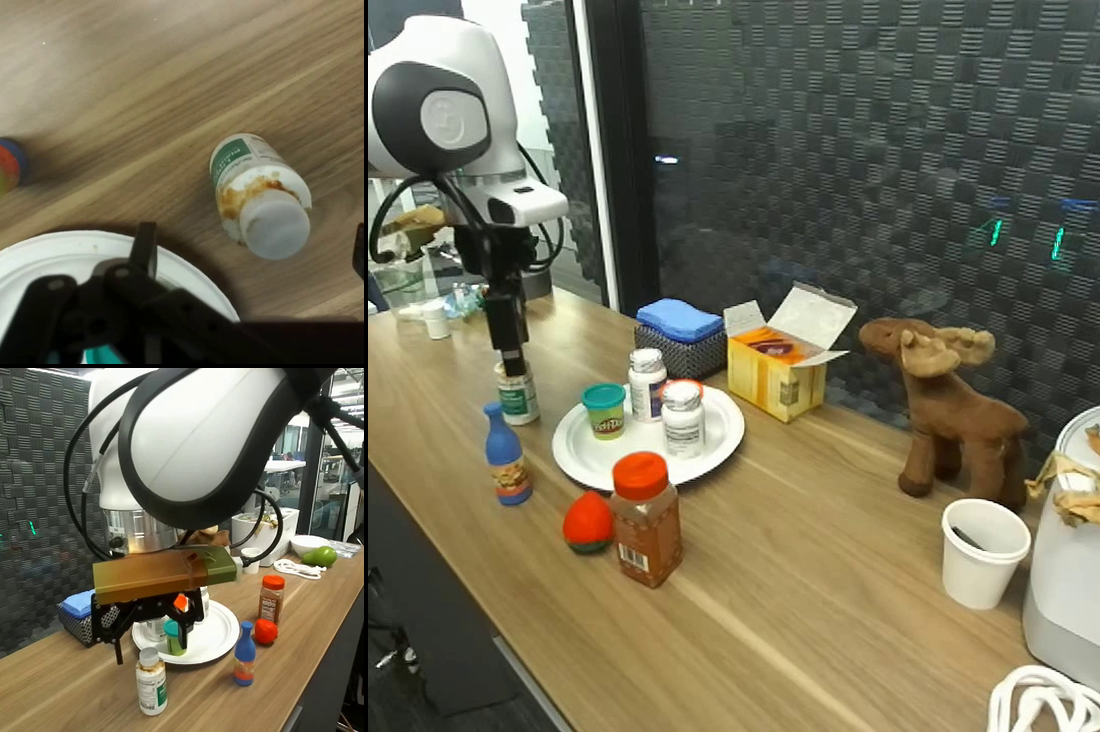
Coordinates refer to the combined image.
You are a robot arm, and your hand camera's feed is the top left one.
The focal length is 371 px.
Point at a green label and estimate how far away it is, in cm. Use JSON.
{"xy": [230, 157], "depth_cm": 19.3}
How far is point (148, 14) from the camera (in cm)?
21.0
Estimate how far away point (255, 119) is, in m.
0.230
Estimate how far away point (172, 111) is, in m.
0.228
